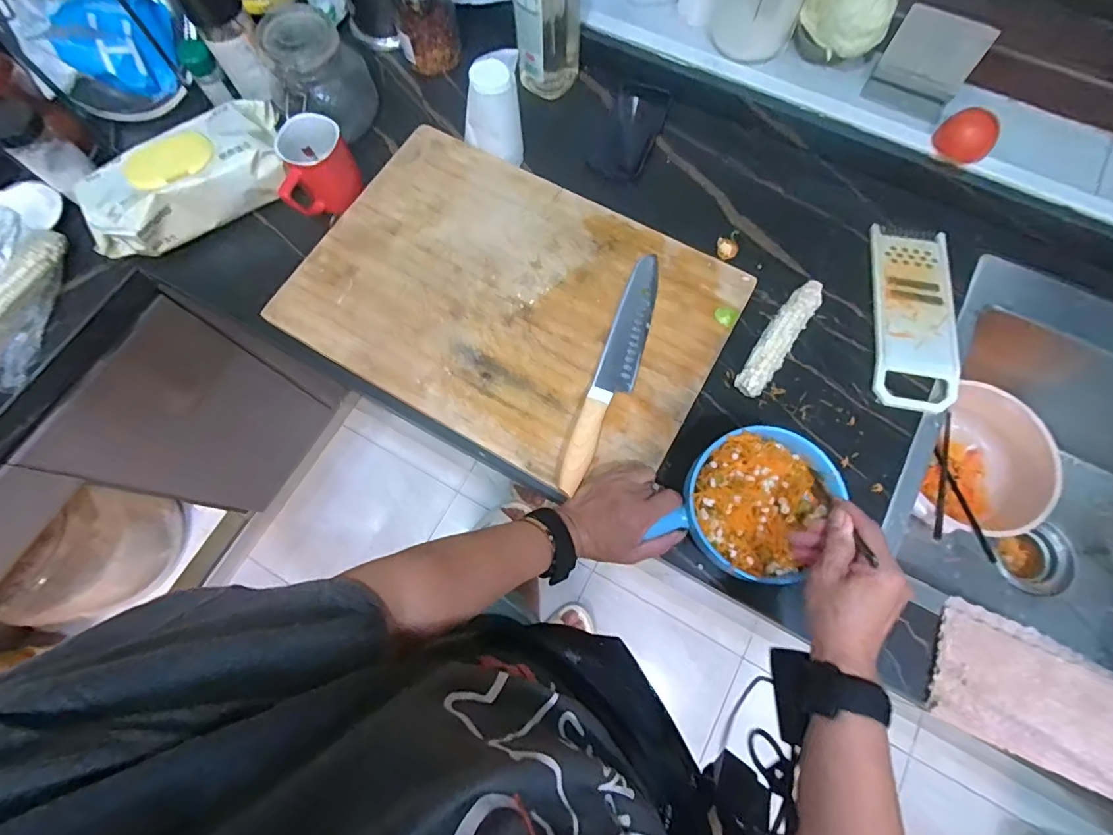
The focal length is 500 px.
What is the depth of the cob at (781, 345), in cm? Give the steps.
Edge pixels: (815, 280), (743, 395)
Real size across the line of sight ≈ 15.7 cm
Size in the image = √((815 − 743)² + (395 − 280)²) = 136 px
Distance = focal length × real size / size in the image = 500 × 15.7 / 136 = 57.7 cm
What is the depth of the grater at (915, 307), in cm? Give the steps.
Edge pixels: (913, 237), (916, 411)
Real size across the line of sight ≈ 20.4 cm
Size in the image = √((916 − 913)² + (411 − 237)²) = 174 px
Distance = focal length × real size / size in the image = 500 × 20.4 / 174 = 58.6 cm
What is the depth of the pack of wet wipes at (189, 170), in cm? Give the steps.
Edge pixels: (85, 222), (276, 129)
Real size across the line of sight ≈ 26.0 cm
Size in the image = √((276 − 85)² + (222 − 129)²) = 212 px
Distance = focal length × real size / size in the image = 500 × 26.0 / 212 = 61.3 cm
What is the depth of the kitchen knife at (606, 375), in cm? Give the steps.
Edge pixels: (657, 258), (567, 495)
Real size across the line of sight ≈ 27.9 cm
Size in the image = √((657 − 567)² + (495 − 258)²) = 254 px
Distance = focal length × real size / size in the image = 500 × 27.9 / 254 = 54.9 cm
